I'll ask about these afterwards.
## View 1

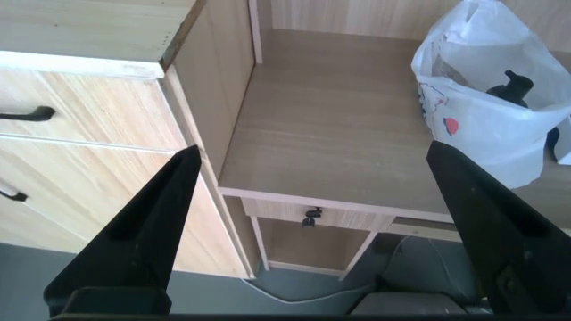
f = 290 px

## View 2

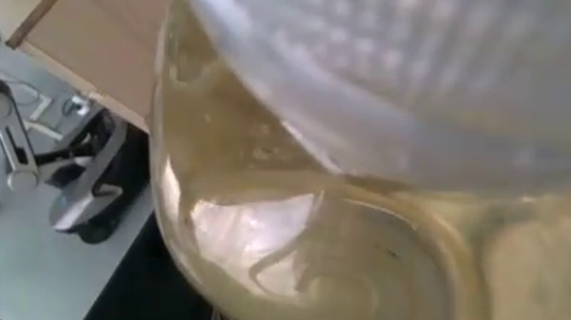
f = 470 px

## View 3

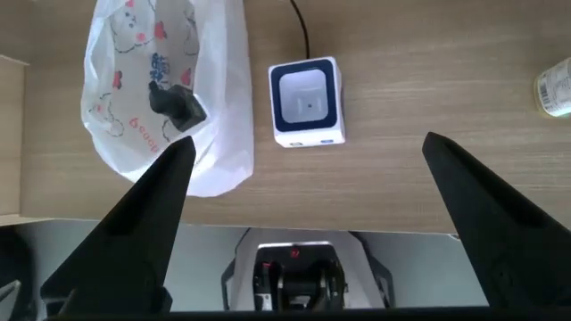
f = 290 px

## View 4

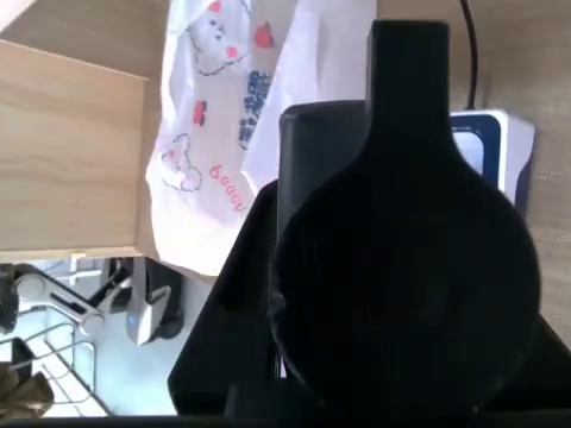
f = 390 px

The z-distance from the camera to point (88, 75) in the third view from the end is 82.6 cm.
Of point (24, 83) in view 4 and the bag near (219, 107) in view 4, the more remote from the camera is point (24, 83) in view 4.
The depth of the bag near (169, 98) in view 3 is 36.1 cm.
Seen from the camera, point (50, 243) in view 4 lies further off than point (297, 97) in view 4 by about 39.7 cm.
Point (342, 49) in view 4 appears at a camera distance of 31.9 cm.
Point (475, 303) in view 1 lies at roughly 103.6 cm from the camera.
